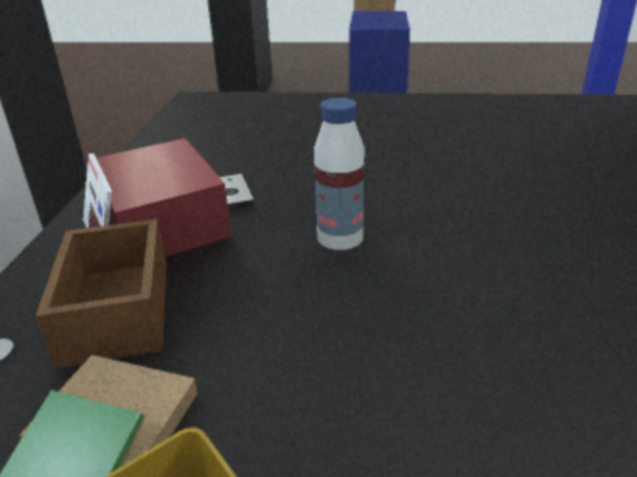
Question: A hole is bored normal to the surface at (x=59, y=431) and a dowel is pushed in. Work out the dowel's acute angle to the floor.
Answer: About 71 degrees

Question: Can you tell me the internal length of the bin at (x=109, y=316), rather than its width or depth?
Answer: About 96 millimeters

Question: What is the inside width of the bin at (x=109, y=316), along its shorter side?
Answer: About 61 millimeters

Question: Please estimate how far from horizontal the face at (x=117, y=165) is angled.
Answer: About 0 degrees

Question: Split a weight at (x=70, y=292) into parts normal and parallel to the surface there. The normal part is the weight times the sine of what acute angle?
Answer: About 0 degrees

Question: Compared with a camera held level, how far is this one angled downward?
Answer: About 34 degrees

